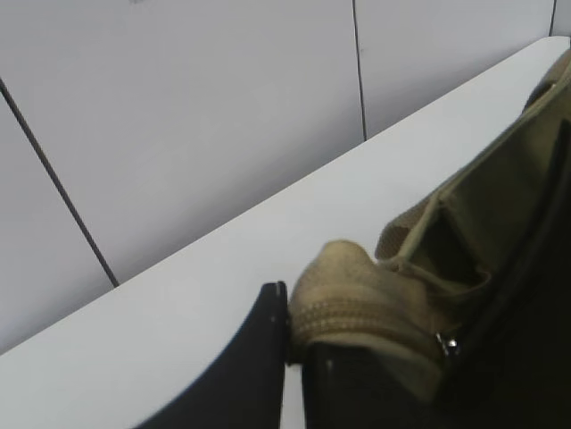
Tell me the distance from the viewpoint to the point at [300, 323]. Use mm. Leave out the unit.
95
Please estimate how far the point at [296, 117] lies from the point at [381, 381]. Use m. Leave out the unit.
0.48
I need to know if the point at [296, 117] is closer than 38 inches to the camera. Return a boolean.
True
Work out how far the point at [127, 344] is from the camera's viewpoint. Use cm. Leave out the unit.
37
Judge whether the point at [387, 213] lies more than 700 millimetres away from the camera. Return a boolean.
False
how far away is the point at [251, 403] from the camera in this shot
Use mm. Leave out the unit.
67
